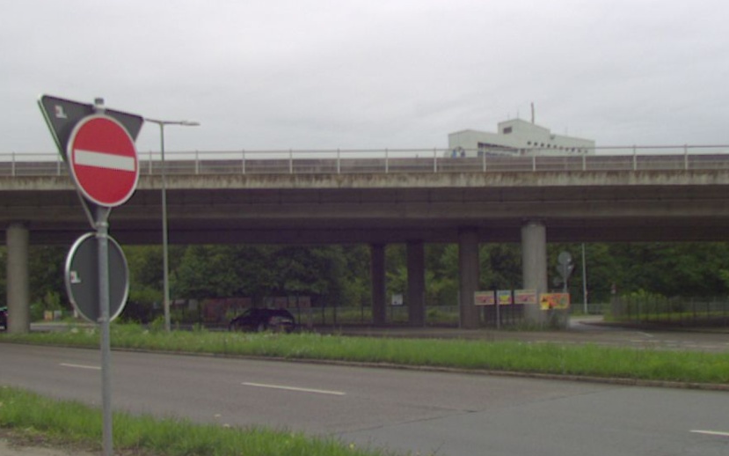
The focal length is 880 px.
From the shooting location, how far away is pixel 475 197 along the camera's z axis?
45.5 meters

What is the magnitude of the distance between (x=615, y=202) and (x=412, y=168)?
991cm

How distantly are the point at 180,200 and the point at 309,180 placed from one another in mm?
7723

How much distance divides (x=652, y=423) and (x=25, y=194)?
3715cm

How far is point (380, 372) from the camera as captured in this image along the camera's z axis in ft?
61.1

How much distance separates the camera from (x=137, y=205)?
4534cm

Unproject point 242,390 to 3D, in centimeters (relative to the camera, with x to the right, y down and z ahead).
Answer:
(-223, 286, 1563)

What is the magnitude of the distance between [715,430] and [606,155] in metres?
33.8

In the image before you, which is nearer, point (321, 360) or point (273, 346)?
point (321, 360)

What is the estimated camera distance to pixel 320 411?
41.7ft

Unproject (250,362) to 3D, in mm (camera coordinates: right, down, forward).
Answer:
(-3049, 3438, 22899)

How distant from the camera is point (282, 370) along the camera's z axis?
20.3 m

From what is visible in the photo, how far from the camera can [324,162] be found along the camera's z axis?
4292cm

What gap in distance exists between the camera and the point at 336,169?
42259mm

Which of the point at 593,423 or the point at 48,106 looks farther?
the point at 593,423

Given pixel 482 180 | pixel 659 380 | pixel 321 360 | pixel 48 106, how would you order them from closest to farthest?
pixel 48 106 → pixel 659 380 → pixel 321 360 → pixel 482 180

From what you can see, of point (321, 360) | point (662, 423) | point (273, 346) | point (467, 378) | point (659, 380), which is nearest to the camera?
point (662, 423)

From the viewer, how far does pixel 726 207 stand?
45642mm

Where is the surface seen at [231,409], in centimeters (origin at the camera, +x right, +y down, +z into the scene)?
(-200, 264, 1287)

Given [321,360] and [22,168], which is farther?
[22,168]

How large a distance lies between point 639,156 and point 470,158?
8236 millimetres

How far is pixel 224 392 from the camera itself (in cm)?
1542

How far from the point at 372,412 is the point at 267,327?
13935mm
